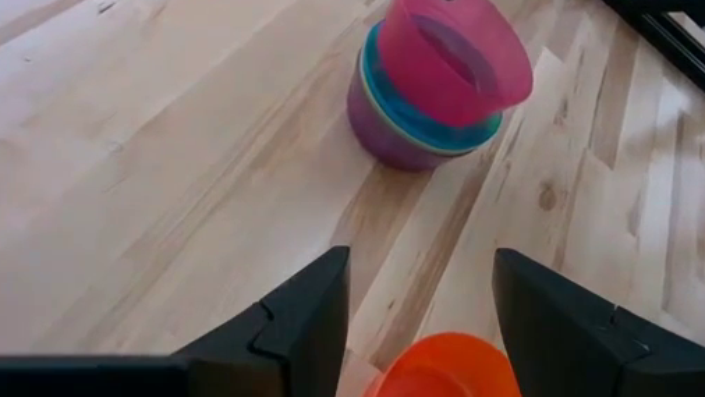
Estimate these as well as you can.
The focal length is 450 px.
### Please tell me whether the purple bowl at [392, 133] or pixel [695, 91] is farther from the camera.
pixel [695, 91]

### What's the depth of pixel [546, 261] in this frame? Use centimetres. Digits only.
38.3

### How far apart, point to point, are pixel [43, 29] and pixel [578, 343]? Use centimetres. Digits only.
34.7

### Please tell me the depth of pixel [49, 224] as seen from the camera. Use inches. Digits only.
10.0

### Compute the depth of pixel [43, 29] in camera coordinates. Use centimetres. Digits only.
29.5

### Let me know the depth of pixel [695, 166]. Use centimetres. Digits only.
54.9

